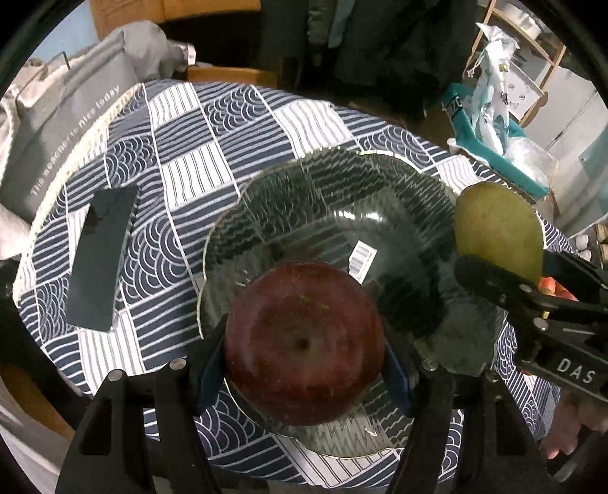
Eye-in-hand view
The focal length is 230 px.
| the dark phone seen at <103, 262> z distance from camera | 0.168 m |
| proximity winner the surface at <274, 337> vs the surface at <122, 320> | the surface at <274, 337> |
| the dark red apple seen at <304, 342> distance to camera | 0.076 m |
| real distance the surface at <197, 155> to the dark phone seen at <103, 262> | 0.154 m |
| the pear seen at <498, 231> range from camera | 0.089 m |
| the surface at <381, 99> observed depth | 0.555 m |
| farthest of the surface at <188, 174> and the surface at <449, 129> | the surface at <449, 129> |
